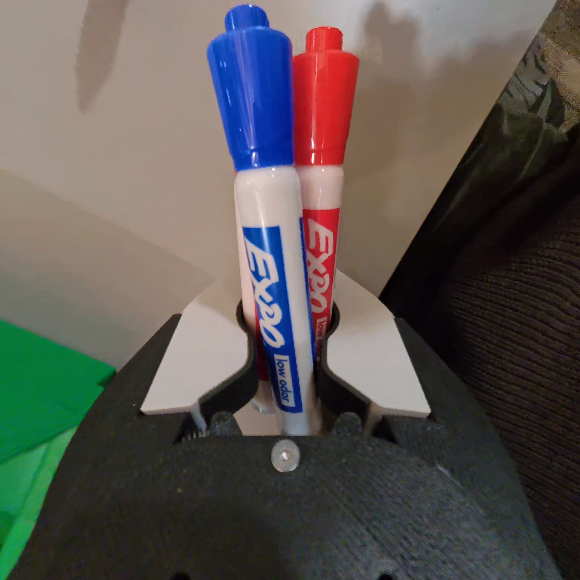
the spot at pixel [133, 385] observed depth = 7 cm.
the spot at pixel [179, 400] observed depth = 6 cm.
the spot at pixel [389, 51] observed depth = 15 cm.
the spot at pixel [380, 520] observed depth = 4 cm.
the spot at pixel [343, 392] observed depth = 7 cm.
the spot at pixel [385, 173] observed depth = 16 cm.
